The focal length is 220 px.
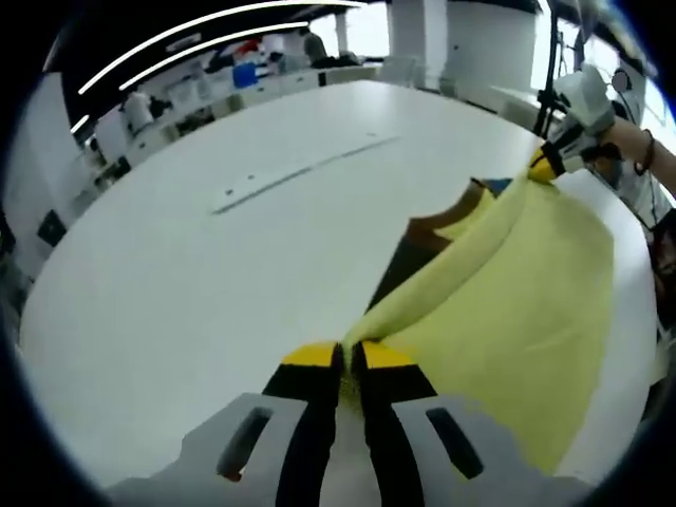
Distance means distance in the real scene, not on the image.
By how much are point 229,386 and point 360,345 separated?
0.294ft

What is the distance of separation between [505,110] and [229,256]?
7.167ft

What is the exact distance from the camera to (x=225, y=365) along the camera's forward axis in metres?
0.118

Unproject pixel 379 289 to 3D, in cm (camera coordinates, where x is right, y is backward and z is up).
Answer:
(2.2, -14.9, -2.8)

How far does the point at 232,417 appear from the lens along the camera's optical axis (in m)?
0.048

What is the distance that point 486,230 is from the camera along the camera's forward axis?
16.1 cm

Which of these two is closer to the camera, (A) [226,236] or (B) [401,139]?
(A) [226,236]

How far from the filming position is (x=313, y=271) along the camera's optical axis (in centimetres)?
16.4

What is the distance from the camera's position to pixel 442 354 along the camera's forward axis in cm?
11.4

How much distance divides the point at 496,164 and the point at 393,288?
277 mm

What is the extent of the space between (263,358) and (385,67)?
8.269 feet

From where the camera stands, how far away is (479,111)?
0.485m

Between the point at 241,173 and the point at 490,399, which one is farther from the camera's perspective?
the point at 241,173

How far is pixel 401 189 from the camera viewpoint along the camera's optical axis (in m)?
0.225

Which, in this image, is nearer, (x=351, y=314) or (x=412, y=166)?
(x=351, y=314)

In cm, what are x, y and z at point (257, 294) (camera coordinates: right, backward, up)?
(-6.6, -15.4, -3.3)

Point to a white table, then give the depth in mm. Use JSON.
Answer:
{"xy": [201, 275], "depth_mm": 167}

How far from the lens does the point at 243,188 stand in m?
0.249

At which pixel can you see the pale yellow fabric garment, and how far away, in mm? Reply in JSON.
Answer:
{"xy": [518, 296], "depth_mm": 130}
